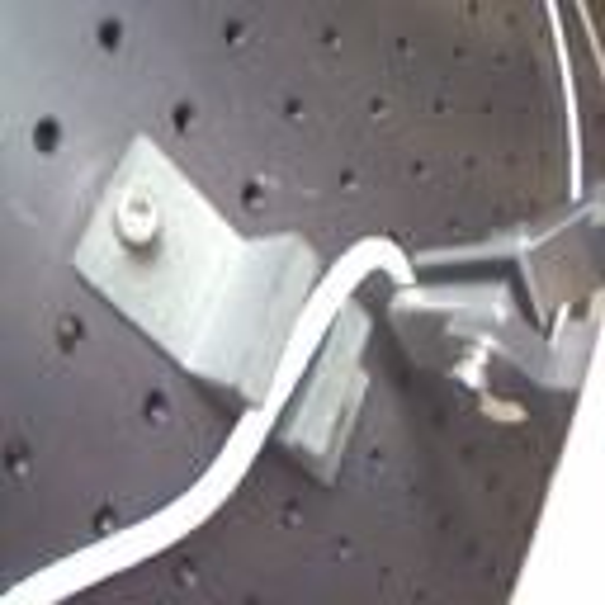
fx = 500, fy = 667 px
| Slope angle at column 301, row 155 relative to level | 0 deg |
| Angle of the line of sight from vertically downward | 36 deg |
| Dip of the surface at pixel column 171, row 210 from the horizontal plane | 1 deg |
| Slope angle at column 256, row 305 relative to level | 90 deg |
